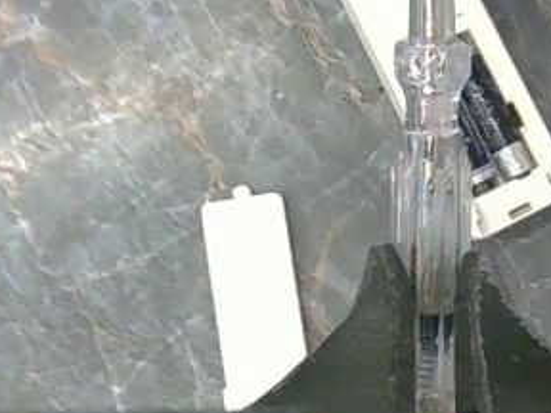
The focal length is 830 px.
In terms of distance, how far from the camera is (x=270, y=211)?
0.252 m

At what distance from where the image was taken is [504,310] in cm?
10.7

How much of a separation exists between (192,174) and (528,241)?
0.104 meters

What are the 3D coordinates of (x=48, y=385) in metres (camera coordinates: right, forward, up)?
(-0.062, 0.257, -0.051)

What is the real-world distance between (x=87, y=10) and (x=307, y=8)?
0.066m

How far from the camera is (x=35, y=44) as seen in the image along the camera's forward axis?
0.265m

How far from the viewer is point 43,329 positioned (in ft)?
0.849

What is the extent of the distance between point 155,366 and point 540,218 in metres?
0.122

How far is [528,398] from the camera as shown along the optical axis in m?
0.078

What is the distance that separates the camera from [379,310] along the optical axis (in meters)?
0.109

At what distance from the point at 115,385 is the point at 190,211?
54mm

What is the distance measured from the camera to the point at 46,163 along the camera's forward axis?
0.860 feet

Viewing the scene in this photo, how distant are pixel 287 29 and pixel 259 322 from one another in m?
0.089

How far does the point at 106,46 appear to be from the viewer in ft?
0.863

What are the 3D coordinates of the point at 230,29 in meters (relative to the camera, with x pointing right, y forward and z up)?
(-0.013, 0.260, 0.054)

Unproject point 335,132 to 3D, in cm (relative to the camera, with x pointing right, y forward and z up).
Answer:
(1.9, 25.4, 2.3)

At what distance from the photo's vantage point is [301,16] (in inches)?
10.15
